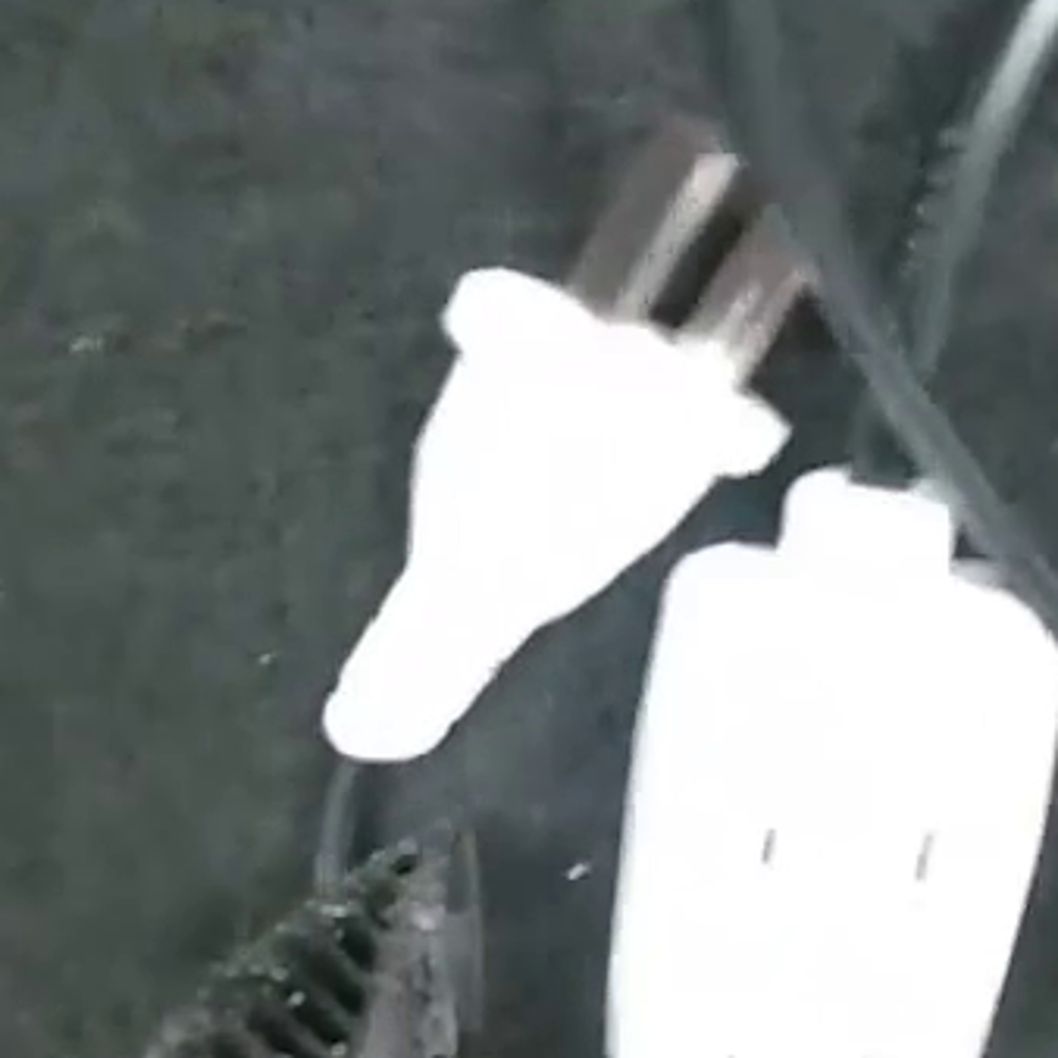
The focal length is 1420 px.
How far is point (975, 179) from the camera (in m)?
0.105
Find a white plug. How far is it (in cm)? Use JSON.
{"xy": [852, 712], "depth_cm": 10.7}
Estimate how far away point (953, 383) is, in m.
0.115
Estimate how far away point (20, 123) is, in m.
0.098
